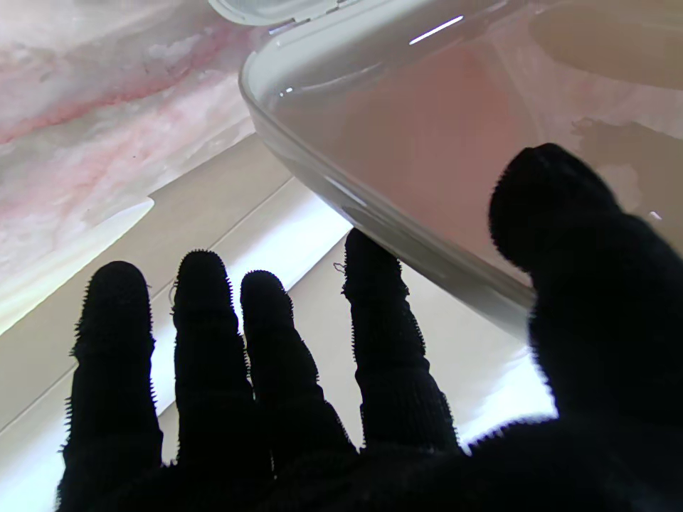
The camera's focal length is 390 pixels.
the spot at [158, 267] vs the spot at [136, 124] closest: The spot at [136, 124].
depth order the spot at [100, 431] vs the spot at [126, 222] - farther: The spot at [126, 222].
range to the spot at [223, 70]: 28.0 cm.
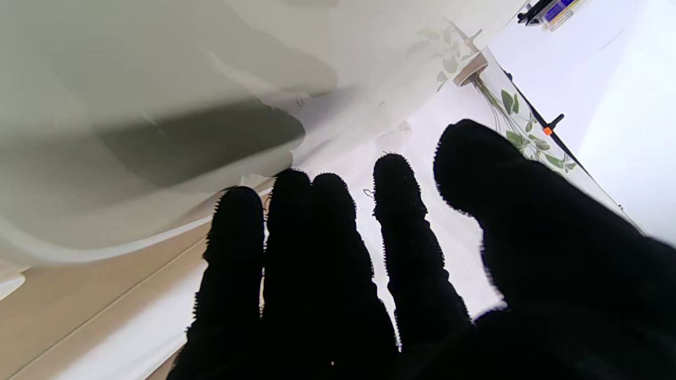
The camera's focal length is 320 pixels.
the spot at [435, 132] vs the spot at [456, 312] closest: The spot at [456, 312].
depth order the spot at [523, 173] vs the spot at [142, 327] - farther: The spot at [142, 327].
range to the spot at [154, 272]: 38.0 cm.
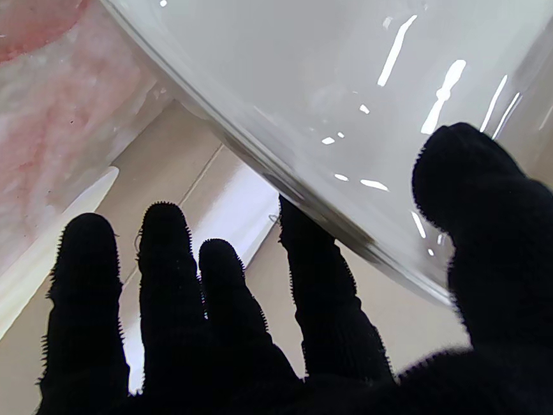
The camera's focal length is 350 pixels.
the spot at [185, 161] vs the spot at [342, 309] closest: The spot at [342, 309].
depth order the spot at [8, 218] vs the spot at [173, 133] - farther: The spot at [173, 133].
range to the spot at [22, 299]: 29.6 cm.
